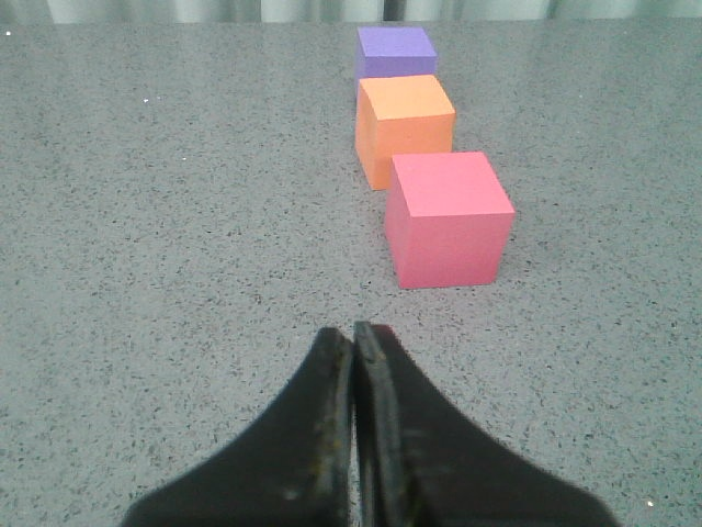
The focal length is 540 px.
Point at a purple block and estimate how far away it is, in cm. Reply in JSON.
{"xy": [388, 52], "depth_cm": 45.1}
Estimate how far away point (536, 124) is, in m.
0.489
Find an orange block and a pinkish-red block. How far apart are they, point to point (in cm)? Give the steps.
Orange block: at (406, 114), depth ≈ 37.2 cm
Pinkish-red block: at (450, 211), depth ≈ 29.9 cm
Difference in the image plane ≈ 7.3 cm
Depth difference = 37.2 − 29.9 = 7.3 cm
Straight-line distance = √(difference in the image plane² + depth difference²) = √(7.3² + 7.3²) = 10.3 cm
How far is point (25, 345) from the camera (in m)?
0.294
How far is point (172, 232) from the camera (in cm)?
36.5
